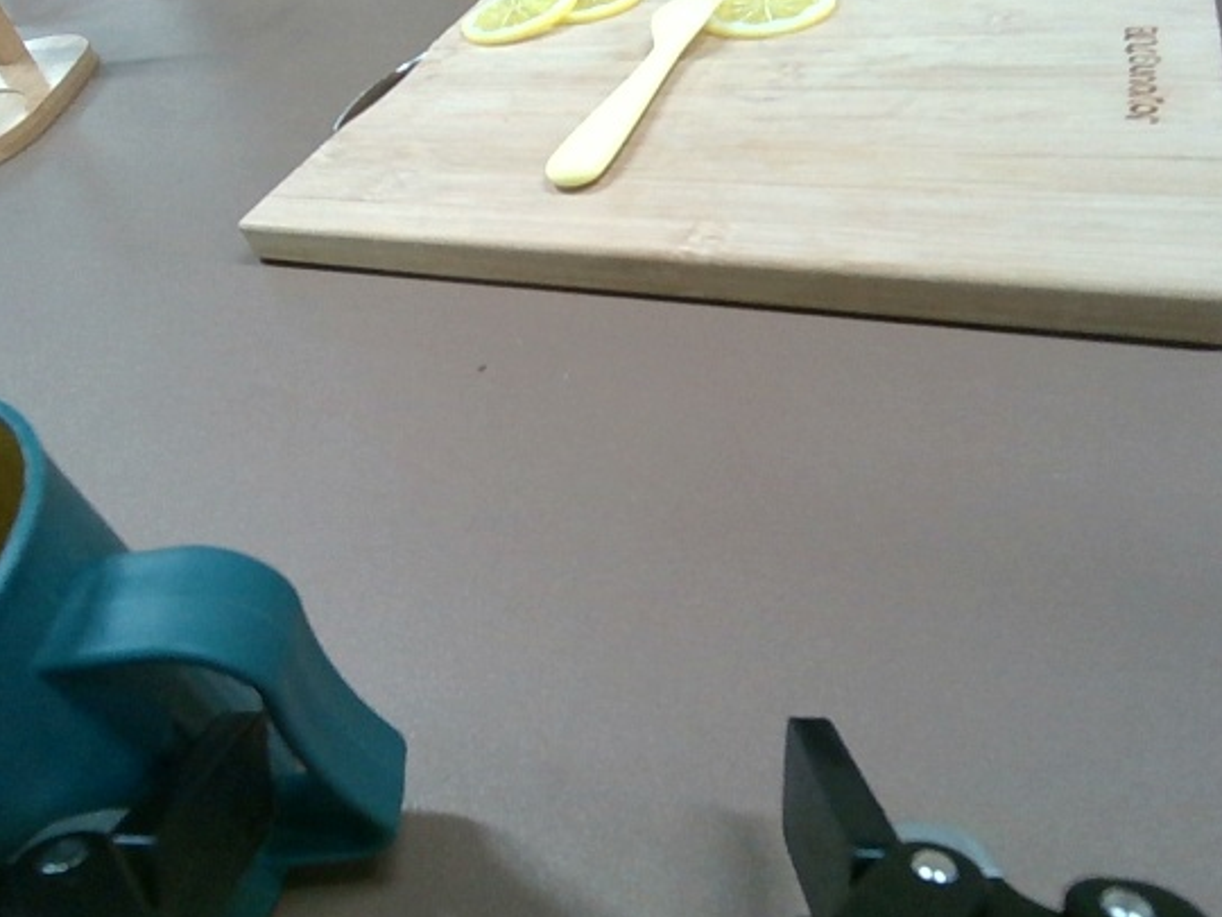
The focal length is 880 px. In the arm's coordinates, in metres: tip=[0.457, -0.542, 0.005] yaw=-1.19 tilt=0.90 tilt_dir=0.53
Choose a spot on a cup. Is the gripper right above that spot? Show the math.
Cup: pixel (37, 660)
Where the gripper would land: (546, 797)
Offset right in the image: about -0.050 m
Offset up in the image: about -0.014 m (as if seen from straight overhead; perspective puts the point's pixel above the landing spot)
Image right, in the arm's axes = (cos(yaw), sin(yaw)) = (cos(-1.19), sin(-1.19)) = (0.372, -0.928)
Image up, in the arm's axes = (-sin(yaw), cos(yaw)) = (0.928, 0.372)
Move = offset right * image right + offset up * image up = -0.050 * (0.372, -0.928) + (-0.014) * (0.928, 0.372) = (-0.032, 0.041) m
Target = tip + move = (0.457, -0.542) + (-0.032, 0.041) = (0.425, -0.501) m
Distance to move = sqrt((-0.032)^2 + 0.041^2) = 0.052 m
Lined up (within 0.02 m)? 0.052 >= 0.02, so no
